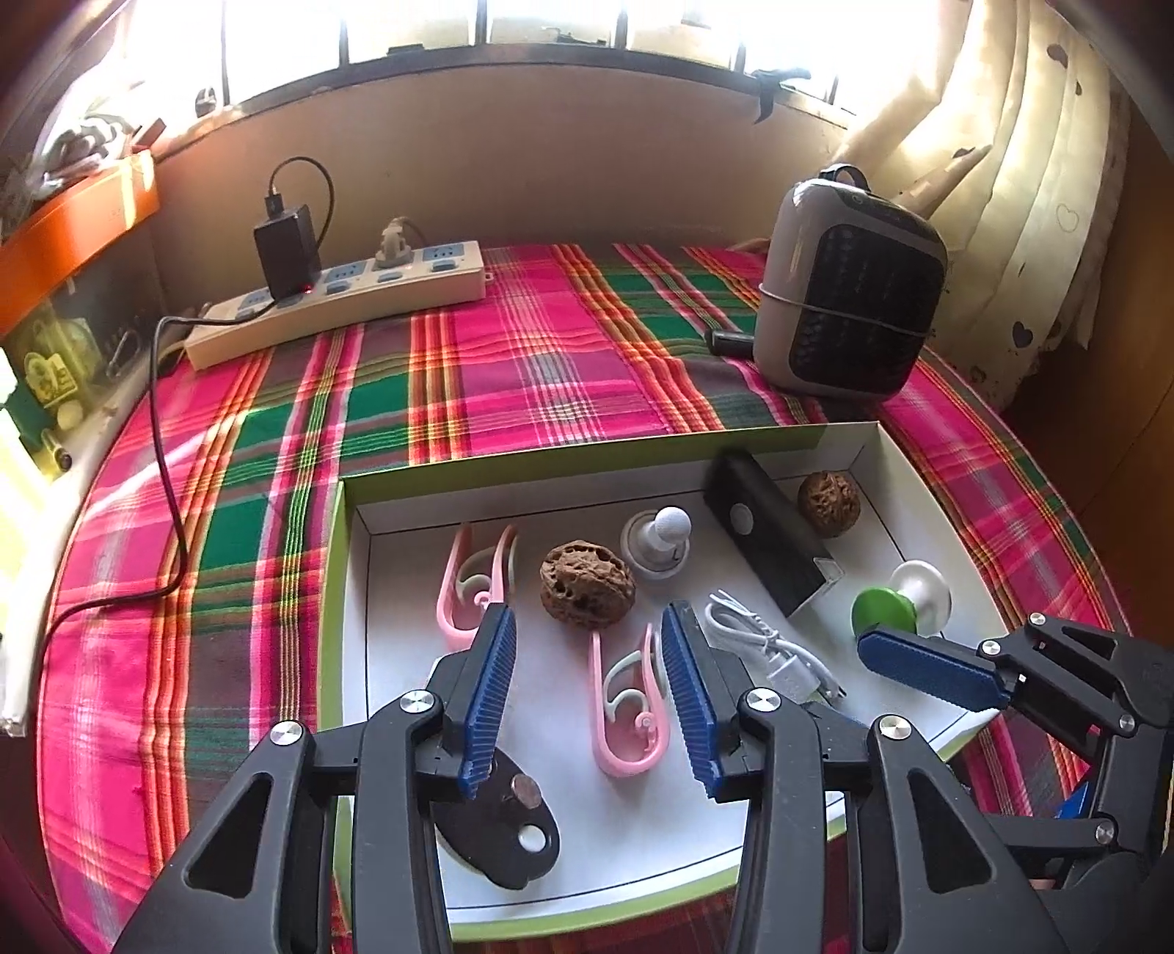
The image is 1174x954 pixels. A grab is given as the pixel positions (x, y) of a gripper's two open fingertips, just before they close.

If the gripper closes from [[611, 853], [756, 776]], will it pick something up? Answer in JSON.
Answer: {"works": false, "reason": "misses"}

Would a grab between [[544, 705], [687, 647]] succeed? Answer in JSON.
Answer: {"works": true}

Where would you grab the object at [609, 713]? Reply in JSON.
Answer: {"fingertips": [[544, 682], [682, 640]]}

